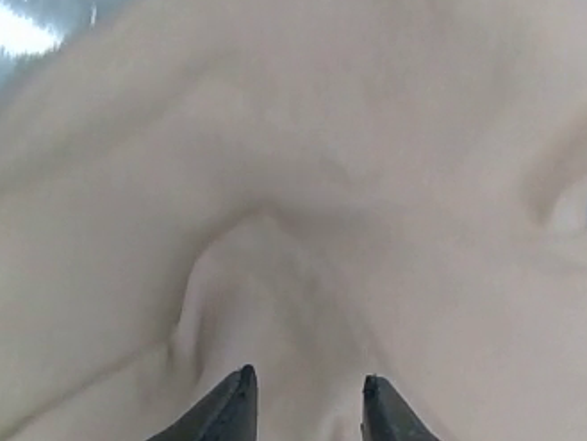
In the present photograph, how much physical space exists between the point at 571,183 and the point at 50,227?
0.720 feet

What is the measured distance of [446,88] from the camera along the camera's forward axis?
28.3cm

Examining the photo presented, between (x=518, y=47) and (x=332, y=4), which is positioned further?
(x=518, y=47)

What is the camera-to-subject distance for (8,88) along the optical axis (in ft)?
0.766

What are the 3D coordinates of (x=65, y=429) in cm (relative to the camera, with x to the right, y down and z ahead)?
(-8.4, 7.7, 25.5)

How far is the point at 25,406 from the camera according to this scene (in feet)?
0.818

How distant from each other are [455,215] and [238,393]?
7.35 inches

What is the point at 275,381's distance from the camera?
0.916 feet

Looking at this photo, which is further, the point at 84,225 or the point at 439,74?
the point at 439,74

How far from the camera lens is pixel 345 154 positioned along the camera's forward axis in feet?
0.898

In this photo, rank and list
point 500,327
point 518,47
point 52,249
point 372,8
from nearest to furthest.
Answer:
point 52,249
point 372,8
point 518,47
point 500,327

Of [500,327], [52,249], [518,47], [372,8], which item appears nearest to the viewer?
[52,249]

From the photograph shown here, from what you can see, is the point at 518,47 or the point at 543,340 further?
the point at 543,340

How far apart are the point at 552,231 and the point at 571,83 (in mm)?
65

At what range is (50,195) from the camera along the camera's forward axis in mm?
242

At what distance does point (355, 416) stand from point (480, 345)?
0.218ft

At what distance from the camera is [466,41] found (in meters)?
0.283

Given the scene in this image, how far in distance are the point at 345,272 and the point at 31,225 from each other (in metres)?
0.118

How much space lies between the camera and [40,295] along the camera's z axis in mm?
245

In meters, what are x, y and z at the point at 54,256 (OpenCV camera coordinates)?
(-0.082, 0.013, 0.245)

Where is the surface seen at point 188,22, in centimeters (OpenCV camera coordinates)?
(-3.5, -6.6, 24.8)

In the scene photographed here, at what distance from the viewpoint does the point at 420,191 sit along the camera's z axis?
0.287 metres

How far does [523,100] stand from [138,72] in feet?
0.516
